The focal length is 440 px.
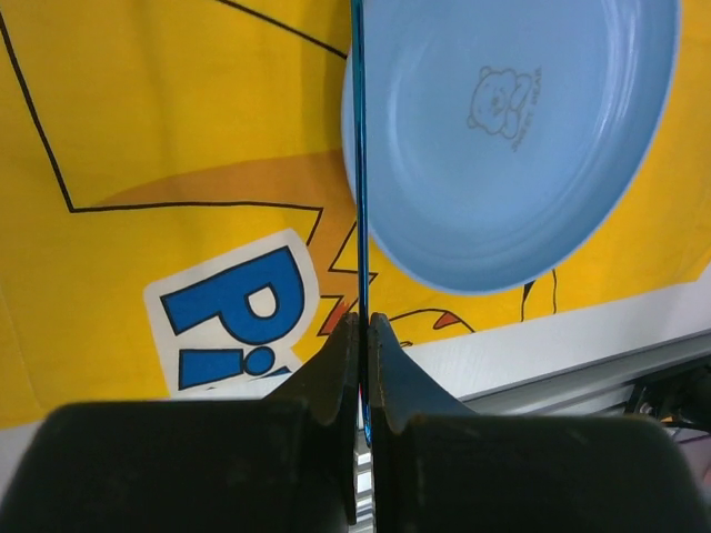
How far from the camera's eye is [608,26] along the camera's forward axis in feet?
0.75

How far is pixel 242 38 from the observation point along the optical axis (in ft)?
0.55

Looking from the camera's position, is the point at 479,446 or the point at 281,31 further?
the point at 281,31

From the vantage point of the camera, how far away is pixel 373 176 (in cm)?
20.1

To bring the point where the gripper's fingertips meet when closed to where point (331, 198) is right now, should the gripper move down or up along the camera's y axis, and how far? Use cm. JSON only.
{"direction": "up", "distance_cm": 5.3}

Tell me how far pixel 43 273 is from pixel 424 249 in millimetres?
173

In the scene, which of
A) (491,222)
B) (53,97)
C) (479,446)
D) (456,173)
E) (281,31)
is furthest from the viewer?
(491,222)

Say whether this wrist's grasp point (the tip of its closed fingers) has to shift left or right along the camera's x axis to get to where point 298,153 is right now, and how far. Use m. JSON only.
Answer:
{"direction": "left", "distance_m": 0.029}

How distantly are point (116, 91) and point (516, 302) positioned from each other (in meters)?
0.27

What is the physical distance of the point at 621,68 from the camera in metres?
0.24

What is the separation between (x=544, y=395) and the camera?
381 millimetres

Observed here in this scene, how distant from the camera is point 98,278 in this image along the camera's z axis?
0.596 ft

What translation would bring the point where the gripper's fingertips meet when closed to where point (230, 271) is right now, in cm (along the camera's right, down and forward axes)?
(-6.3, -1.7, 5.7)

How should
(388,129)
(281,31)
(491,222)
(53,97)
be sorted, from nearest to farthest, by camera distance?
1. (53,97)
2. (281,31)
3. (388,129)
4. (491,222)

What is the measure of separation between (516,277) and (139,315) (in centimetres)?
20.2

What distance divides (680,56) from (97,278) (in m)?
0.35

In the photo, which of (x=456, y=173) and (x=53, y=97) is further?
(x=456, y=173)

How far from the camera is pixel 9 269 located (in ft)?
0.55

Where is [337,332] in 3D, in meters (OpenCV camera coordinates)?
(-0.007, 0.018, 0.120)

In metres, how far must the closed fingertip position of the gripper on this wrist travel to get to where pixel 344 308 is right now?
0.10

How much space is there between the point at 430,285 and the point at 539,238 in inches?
3.48

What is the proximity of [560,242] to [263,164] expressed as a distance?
183 millimetres

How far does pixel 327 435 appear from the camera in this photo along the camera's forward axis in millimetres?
43

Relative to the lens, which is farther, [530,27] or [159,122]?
[530,27]

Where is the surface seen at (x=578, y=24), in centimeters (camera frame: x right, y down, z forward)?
(11.3, -12.6, 22.3)

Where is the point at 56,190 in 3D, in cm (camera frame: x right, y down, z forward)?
(-11.5, -2.9, 16.2)

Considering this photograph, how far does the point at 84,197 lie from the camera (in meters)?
0.17
